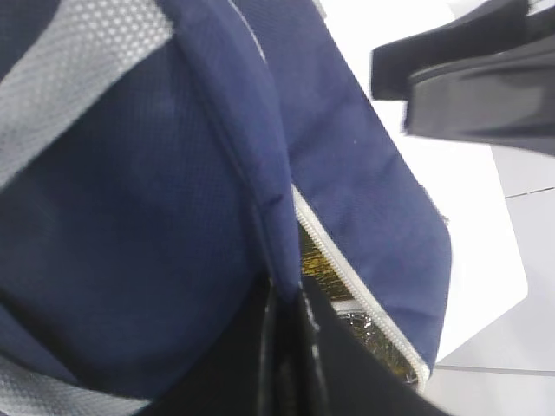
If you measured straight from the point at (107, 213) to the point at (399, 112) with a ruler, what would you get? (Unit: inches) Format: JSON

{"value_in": 19.8}

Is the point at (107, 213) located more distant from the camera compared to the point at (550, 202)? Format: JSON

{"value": false}

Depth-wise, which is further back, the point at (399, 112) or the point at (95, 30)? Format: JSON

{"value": "point at (399, 112)"}

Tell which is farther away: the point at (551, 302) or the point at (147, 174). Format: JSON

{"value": "point at (551, 302)"}

